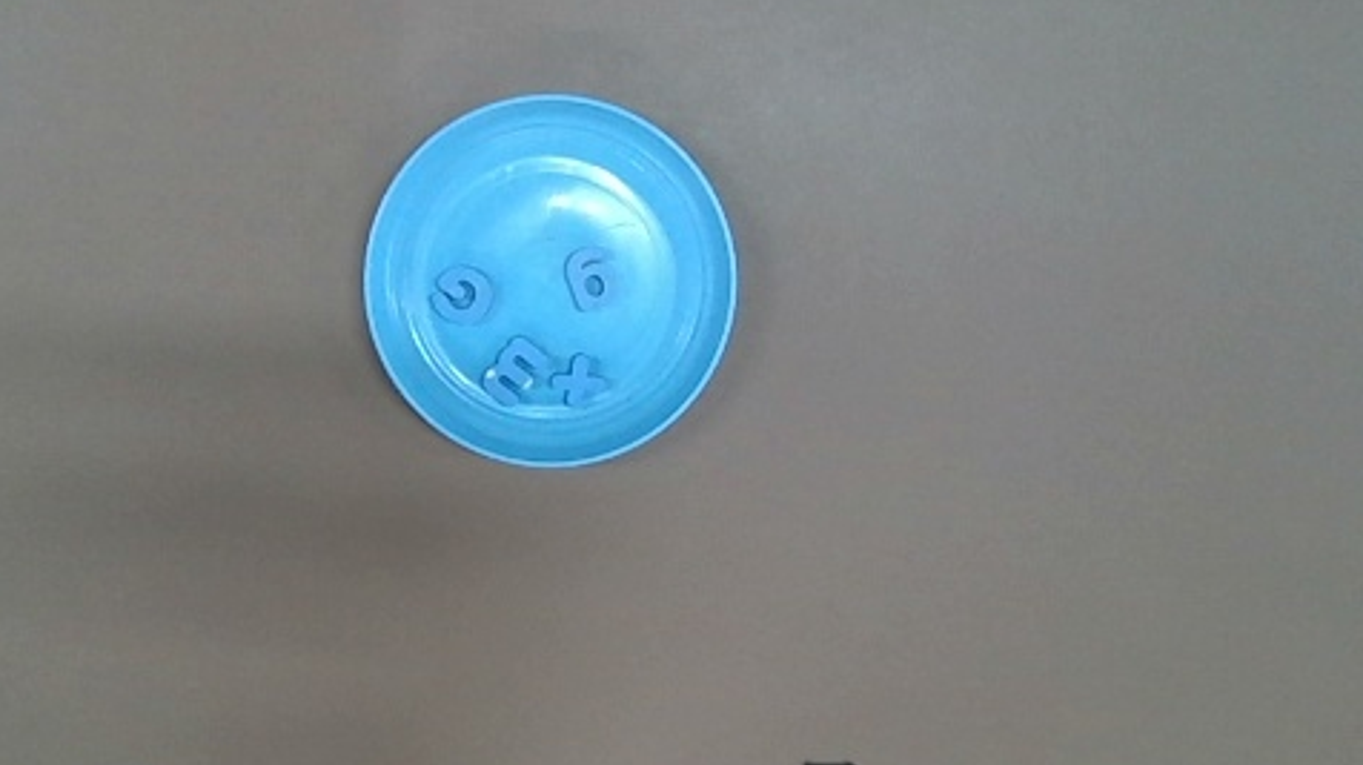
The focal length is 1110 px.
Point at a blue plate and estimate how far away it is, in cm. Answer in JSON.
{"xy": [551, 265], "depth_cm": 60.5}
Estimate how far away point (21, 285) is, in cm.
62.1
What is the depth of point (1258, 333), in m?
0.604
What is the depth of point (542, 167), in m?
0.595
